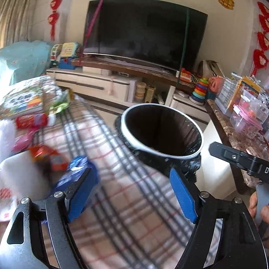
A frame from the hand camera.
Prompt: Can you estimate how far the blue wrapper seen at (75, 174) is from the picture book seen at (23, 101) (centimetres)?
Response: 32

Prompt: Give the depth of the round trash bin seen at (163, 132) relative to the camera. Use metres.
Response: 0.40

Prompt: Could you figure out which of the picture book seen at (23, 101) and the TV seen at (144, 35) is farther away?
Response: TV

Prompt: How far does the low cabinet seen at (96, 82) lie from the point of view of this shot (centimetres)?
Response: 114

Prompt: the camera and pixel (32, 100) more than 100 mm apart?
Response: yes

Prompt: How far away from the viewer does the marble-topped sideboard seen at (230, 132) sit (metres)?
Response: 0.46

